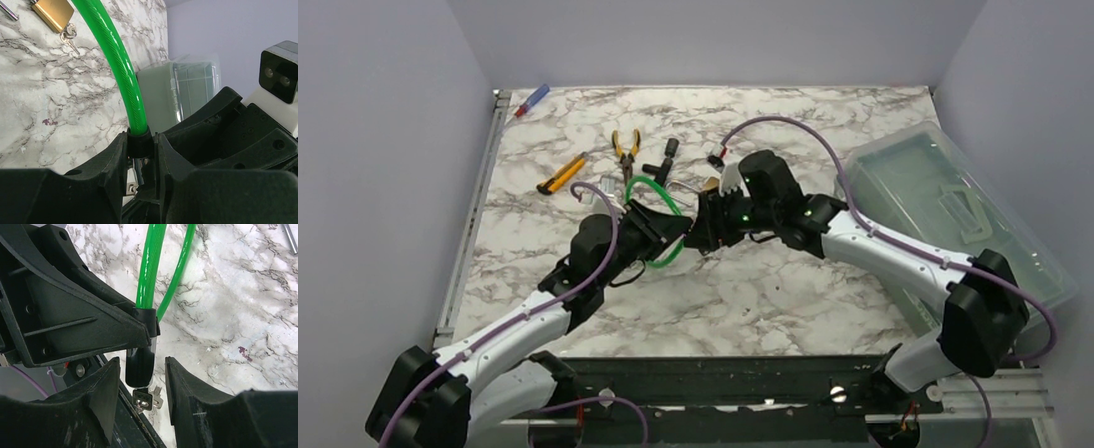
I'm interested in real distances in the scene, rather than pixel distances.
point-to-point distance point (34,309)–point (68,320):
25 mm
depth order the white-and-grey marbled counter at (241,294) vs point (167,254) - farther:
point (167,254)
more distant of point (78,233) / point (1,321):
point (78,233)
